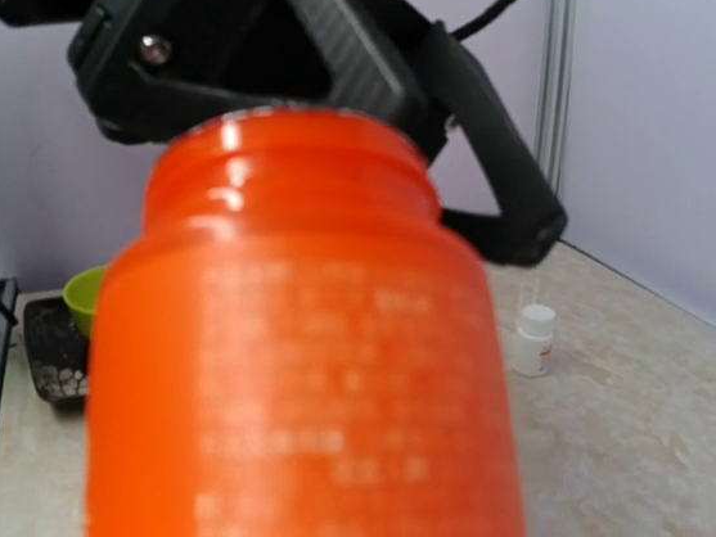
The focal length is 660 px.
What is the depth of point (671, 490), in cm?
41.0
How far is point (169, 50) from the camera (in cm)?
14.2
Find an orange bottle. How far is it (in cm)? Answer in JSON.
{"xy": [297, 375], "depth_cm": 5.6}
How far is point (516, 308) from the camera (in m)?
0.686
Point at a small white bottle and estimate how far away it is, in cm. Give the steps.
Position in the image: (531, 344)
Edges: (525, 376), (540, 305)
Span in the image = √((540 - 525)² + (376 - 305)²) = 73 px
Real span ≈ 6.4 cm
Depth = focal length · real span / span in the image = 660 · 6.4 / 73 = 57.9 cm
